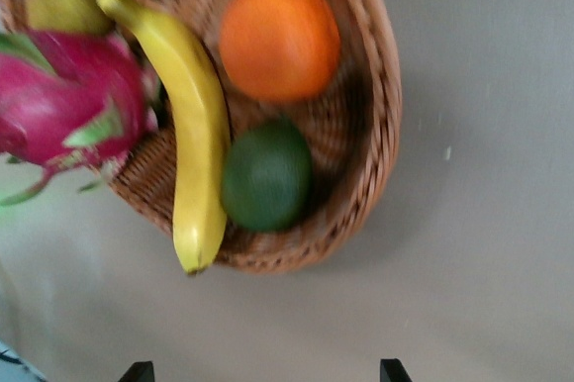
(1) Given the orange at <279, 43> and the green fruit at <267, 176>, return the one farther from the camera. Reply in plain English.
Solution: the green fruit
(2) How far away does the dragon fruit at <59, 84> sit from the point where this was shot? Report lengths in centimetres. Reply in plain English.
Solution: I'd estimate 24.4 cm.
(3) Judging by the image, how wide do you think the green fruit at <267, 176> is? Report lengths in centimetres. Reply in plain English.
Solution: I'd estimate 6.2 cm.
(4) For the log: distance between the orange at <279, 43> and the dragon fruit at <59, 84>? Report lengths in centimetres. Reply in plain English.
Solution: Roughly 14.7 cm.
